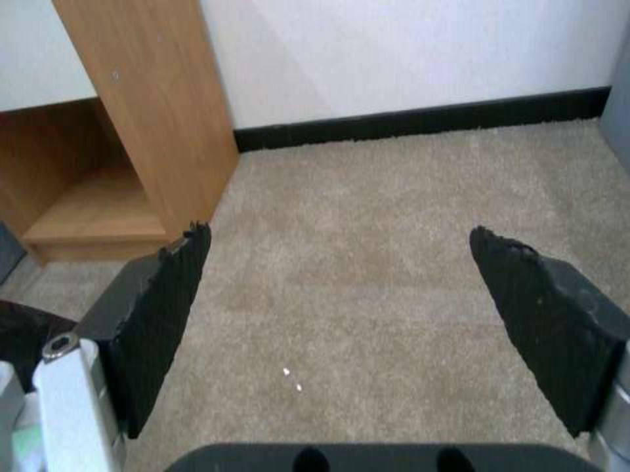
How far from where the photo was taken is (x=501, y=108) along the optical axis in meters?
0.687

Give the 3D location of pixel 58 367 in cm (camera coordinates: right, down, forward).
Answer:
(-5.3, 2.0, 6.6)

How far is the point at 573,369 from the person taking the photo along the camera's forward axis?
0.081 meters

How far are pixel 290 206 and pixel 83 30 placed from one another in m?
0.401

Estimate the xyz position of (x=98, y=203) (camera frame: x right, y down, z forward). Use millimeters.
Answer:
(-487, -57, 708)

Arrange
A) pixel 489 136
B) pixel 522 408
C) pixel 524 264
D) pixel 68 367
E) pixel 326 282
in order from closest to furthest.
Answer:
pixel 68 367 → pixel 524 264 → pixel 522 408 → pixel 326 282 → pixel 489 136

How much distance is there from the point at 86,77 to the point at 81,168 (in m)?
0.458

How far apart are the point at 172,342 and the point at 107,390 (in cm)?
2.4

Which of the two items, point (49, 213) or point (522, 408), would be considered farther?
point (49, 213)

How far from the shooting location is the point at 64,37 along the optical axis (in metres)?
0.425

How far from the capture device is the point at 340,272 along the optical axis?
0.554 meters

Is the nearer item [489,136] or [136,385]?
[136,385]

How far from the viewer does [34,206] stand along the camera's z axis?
708 millimetres

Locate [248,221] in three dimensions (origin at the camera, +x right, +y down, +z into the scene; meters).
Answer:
(-0.145, -0.025, 0.686)

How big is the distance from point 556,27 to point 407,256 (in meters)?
0.426

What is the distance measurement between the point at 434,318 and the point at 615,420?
16.05 inches

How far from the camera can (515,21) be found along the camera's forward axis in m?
0.591

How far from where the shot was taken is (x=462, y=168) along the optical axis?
2.132 feet

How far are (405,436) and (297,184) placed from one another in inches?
18.39

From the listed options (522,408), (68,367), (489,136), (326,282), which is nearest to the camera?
(68,367)

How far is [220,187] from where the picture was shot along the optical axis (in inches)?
29.77

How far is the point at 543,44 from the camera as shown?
602mm
